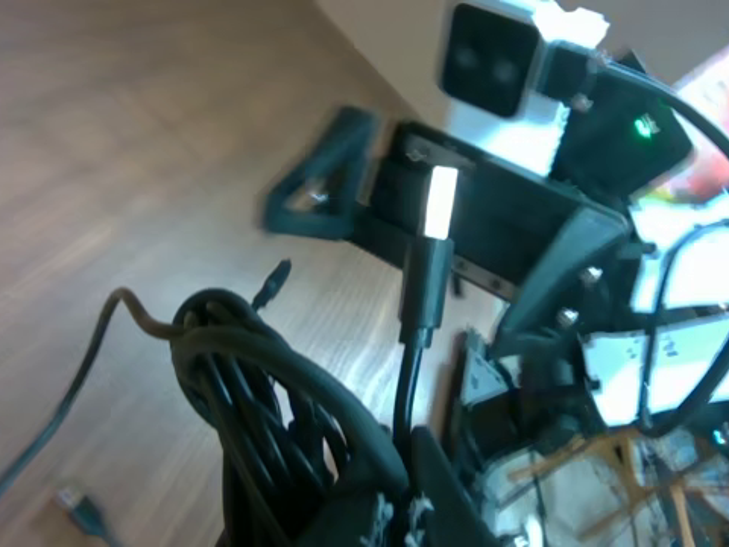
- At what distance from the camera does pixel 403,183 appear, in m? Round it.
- About 0.25 m from the camera.
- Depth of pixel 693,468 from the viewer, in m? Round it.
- Close to 1.84 m.
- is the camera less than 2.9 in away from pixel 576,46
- no
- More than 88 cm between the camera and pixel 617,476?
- yes
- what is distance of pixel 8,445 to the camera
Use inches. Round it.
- 11 in.
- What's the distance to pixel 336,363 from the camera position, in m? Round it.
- Somewhere near 0.45 m.
